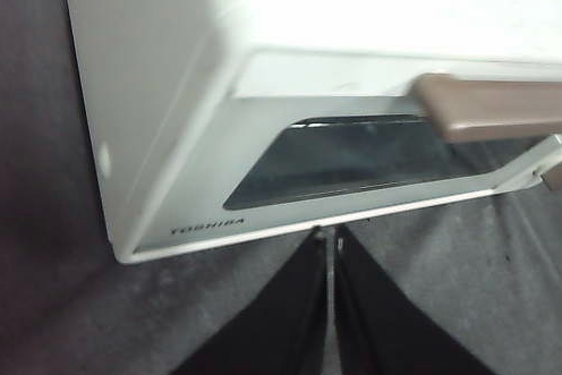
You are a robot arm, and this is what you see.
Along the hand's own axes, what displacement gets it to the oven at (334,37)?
Right 0.1 cm, up 4.0 cm and forward 4.2 cm
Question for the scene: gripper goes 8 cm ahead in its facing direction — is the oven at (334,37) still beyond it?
No
